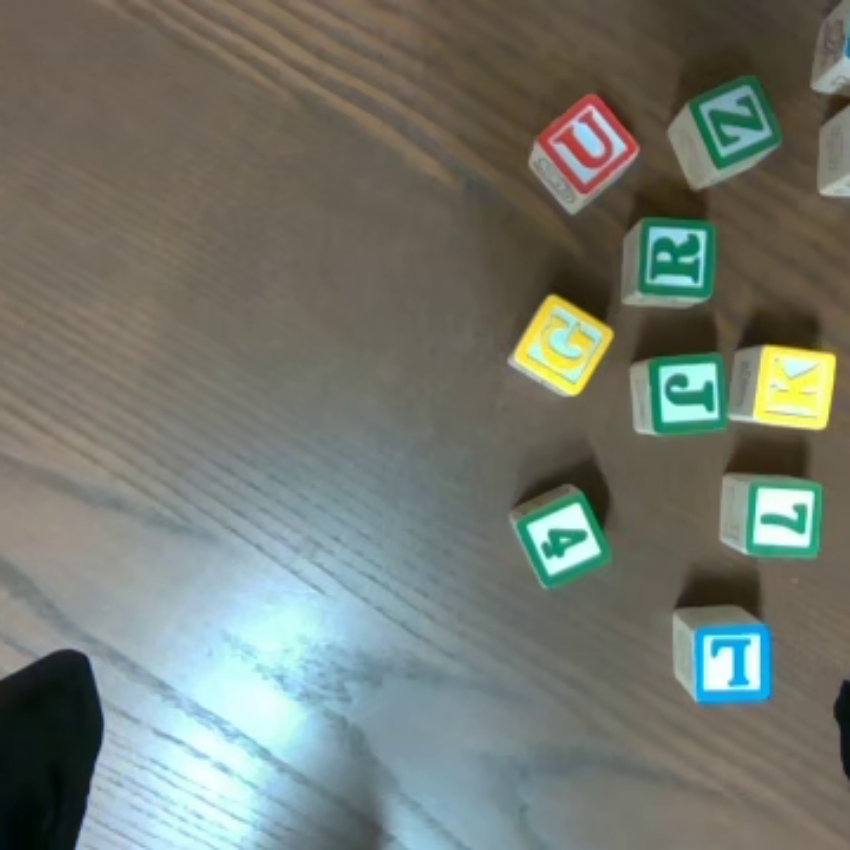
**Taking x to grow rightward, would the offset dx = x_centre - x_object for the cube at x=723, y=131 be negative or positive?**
negative

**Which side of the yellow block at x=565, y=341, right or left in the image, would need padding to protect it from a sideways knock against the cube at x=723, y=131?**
right

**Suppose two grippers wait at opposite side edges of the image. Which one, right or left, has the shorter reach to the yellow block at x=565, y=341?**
right

